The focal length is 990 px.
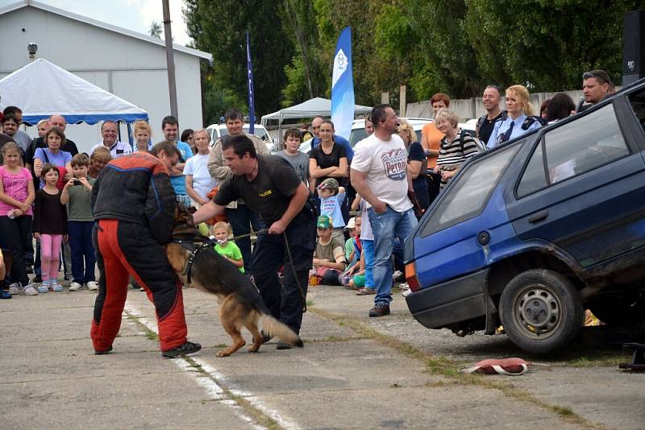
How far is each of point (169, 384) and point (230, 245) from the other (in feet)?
17.9

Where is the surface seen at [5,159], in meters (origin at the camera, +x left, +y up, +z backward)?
(4.05, 0.70, -12.69)

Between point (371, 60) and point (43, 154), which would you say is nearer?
point (43, 154)

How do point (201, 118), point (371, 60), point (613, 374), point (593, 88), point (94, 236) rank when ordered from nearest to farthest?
point (613, 374), point (94, 236), point (593, 88), point (201, 118), point (371, 60)

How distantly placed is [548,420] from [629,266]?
1690 mm

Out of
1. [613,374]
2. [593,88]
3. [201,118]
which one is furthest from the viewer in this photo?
[201,118]

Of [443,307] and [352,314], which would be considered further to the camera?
[352,314]

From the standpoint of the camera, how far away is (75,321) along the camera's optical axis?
1031cm

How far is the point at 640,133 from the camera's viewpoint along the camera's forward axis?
6867 mm

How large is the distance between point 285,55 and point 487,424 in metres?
62.2

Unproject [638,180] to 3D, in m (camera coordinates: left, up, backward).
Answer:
(-2.13, 0.23, -6.71)

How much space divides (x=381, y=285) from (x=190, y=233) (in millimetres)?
2532

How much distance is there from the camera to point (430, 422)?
557 cm

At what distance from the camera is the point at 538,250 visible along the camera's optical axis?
7098mm

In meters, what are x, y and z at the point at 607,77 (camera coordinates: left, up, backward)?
(-2.73, 1.32, -9.53)

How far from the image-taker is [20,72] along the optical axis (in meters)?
18.6

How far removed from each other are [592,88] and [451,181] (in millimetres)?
2266

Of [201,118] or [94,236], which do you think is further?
[201,118]

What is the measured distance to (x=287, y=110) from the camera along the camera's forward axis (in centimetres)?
3484

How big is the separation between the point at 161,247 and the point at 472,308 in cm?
246

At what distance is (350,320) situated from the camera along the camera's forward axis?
383 inches

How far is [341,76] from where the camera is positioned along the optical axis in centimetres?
1562

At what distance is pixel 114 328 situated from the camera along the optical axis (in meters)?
8.15
